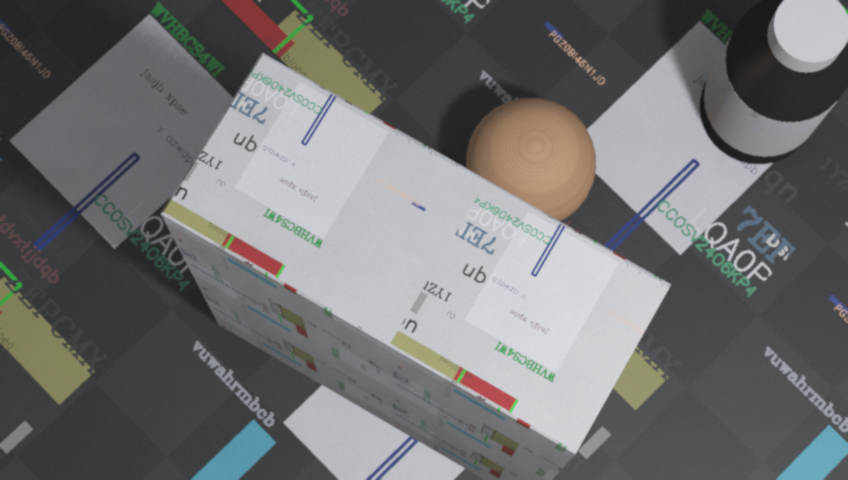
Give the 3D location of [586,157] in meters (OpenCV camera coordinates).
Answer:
(0.069, -0.035, 0.809)

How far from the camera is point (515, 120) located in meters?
0.804

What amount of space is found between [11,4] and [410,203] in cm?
31.7

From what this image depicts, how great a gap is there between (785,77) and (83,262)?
31.6cm

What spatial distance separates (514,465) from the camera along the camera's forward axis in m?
0.722

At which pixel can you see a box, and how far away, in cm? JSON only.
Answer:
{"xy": [406, 279], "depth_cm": 62.2}

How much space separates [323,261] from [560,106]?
225 millimetres

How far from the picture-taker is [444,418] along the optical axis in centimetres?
70.8

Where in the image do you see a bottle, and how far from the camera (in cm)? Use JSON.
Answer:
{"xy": [776, 79], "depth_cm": 76.6}

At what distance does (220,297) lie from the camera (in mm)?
743

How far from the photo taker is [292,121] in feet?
2.075

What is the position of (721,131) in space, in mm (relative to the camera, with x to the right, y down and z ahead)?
(131, -48, 837)

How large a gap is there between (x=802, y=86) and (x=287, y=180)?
0.803ft

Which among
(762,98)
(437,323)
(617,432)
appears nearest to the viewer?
(437,323)

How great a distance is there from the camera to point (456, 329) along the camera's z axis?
0.618 meters

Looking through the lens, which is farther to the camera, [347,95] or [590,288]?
[347,95]

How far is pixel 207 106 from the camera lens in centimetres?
85.8

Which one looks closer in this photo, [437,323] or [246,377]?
[437,323]

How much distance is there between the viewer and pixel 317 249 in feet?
2.045
